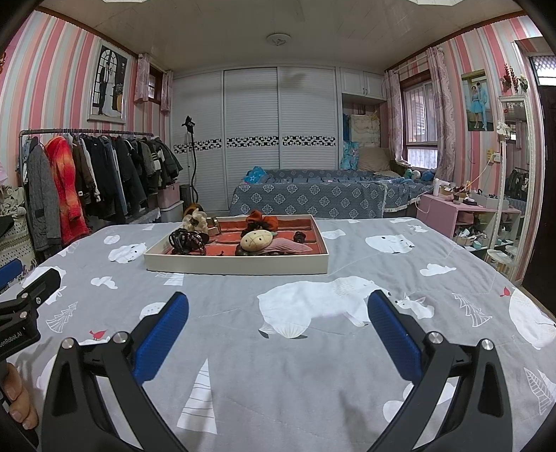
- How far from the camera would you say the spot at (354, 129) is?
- The camera is 3.48 m from the spot at (354, 129).
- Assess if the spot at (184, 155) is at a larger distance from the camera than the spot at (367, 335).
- yep
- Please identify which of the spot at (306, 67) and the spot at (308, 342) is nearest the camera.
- That would be the spot at (308, 342).
